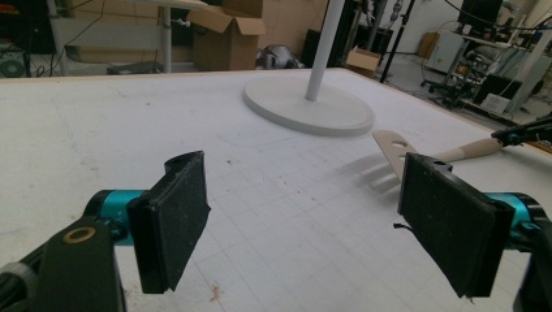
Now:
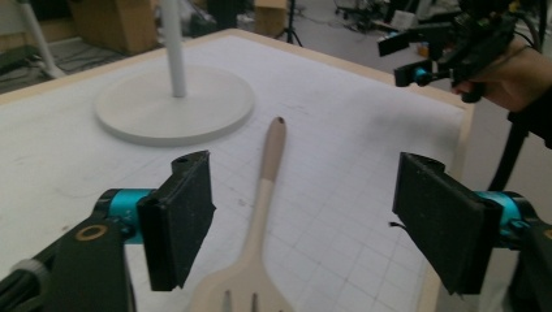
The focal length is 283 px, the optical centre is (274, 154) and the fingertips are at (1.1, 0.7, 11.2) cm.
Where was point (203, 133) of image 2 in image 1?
[335, 128]
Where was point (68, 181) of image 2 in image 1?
[228, 133]
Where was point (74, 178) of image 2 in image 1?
[232, 133]
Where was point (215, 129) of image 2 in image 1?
[344, 128]
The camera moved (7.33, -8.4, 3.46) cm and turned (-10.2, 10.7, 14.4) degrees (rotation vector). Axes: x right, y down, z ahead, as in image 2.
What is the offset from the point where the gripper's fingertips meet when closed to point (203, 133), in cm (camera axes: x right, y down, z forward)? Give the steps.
Same point in image 1: (335, 128)
Lens distortion: small
Without the rotation = (335, 128) rotated by (10.2, -10.7, -14.4) degrees = (268, 69)
Disparity in x = 268 - 203 = 65 px
Pixels from centre = 268 - 274 = -6 px
Depth = (focal length * move right - pixels from centre * move ahead) / disparity = (283 * 7.33 - (-6) * 3.46) / 65 = (2074.39 - (-20.76)) / 65 = 2095.15 / 65 = 32.2 cm
Right of the camera = (x - centre x) * depth / focal length = (203 - 274) * 32.2 / 283 = -8.1 cm
Down from the camera = (y - centre y) * depth / focal length = (133 - 154) * 32.2 / 283 = -2.4 cm
From the fingertips = (right, down, depth) - fingertips = (-8.1, -2.4, 32.2) - (1.1, 0.7, 11.2) = (-9.2, -3.1, 21.0) cm
If I closed now, would that point be between the fingertips? no
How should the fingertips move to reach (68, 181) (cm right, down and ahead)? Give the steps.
Same point in image 1: (228, 133)
Lens distortion: small
Without the rotation = (228, 133) rotated by (10.2, -10.7, -14.4) degrees = (159, 99)
Disparity in x = 159 - 68 = 91 px
Pixels from centre = 159 - 274 = -115 px
Depth = (focal length * move right - pixels from centre * move ahead) / disparity = (283 * 7.33 - (-115) * 3.46) / 91 = (2074.39 - (-397.9)) / 91 = 2472.29 / 91 = 27.2 cm
Right of the camera: about -20.1 cm
Down from the camera: about 2.6 cm
From the fingertips = (right, down, depth) - fingertips = (-20.1, 2.6, 27.2) - (1.1, 0.7, 11.2) = (-21.2, 1.9, 16.0) cm
If I closed now, would that point be between the fingertips? no
